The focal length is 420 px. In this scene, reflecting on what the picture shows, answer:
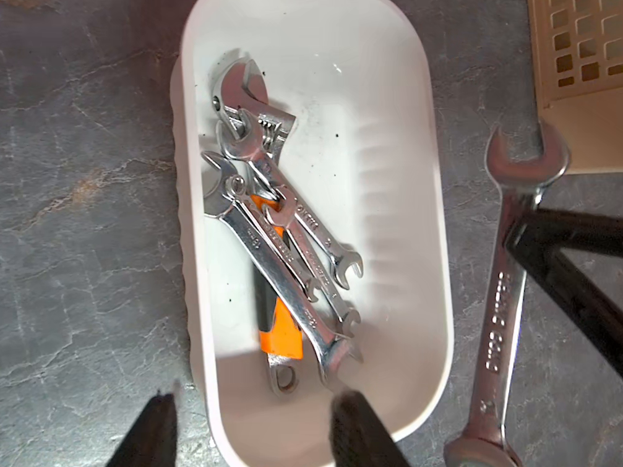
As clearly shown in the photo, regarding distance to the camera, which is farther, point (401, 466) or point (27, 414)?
point (27, 414)

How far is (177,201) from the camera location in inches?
9.67

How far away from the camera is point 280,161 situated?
0.930ft

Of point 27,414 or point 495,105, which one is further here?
point 495,105

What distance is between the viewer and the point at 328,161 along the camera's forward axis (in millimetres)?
306

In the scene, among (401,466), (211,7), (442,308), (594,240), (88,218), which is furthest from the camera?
(442,308)

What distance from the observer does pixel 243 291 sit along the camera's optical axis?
10.68 inches

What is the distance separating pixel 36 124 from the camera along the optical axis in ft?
0.652

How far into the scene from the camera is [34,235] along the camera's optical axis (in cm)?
20.2

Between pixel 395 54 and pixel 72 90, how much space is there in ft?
0.658

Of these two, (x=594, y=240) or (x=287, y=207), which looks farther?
(x=287, y=207)

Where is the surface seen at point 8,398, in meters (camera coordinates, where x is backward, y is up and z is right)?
(-0.202, -0.077, -0.154)

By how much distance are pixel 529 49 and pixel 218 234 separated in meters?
0.382

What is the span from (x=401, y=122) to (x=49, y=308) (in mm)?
239

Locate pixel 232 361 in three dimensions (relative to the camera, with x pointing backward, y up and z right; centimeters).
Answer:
(-26.8, -7.3, -5.2)

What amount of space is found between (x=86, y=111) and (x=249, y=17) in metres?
0.107

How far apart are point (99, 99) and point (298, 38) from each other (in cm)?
13.5

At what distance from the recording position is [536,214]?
17.1 centimetres

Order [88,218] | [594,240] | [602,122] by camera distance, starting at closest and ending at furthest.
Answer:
[594,240] < [88,218] < [602,122]

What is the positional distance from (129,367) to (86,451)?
1.73 inches

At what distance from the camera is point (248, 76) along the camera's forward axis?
0.837 feet

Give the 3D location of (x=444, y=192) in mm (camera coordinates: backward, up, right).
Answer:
(-380, 36, 112)

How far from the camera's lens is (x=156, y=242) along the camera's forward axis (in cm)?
23.9
